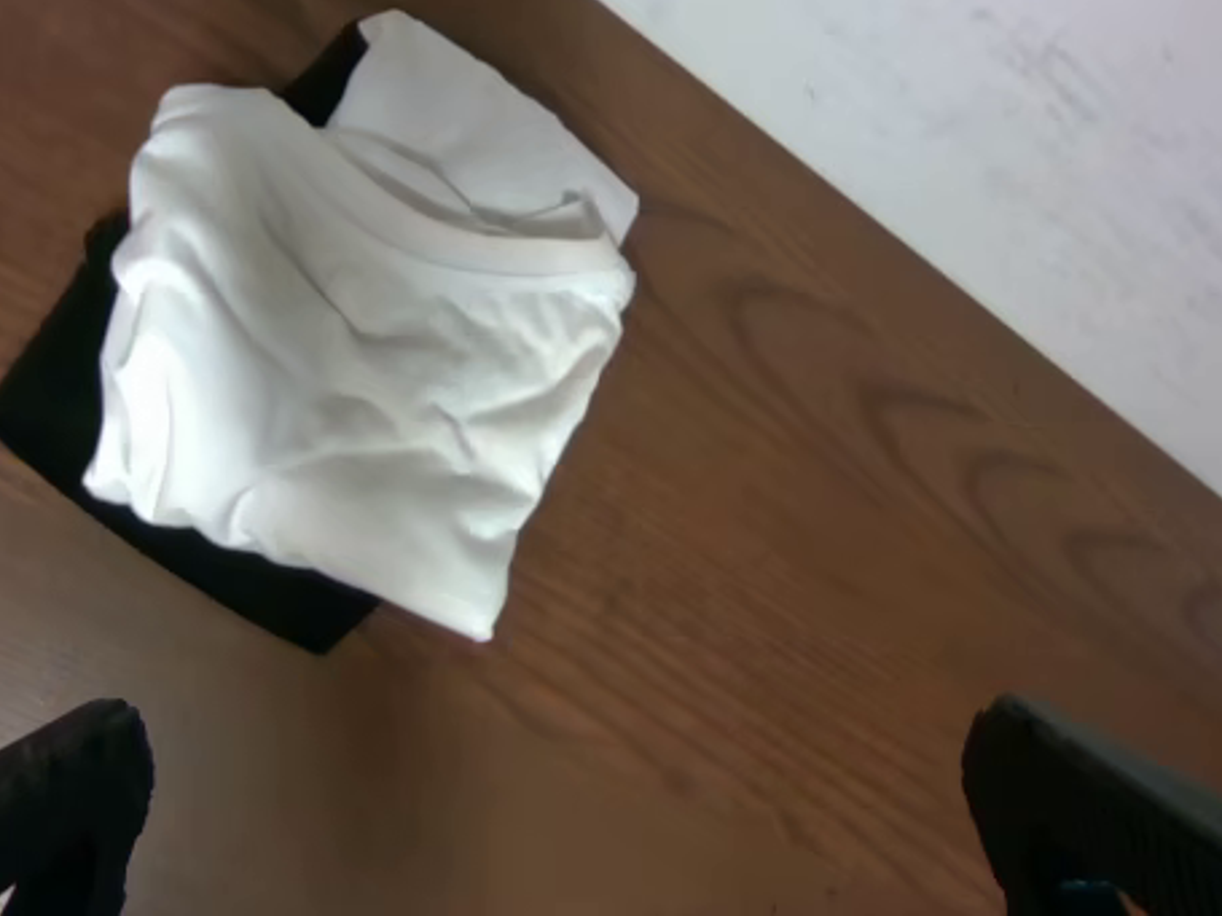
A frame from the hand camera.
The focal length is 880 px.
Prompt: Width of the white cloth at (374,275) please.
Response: 181 mm

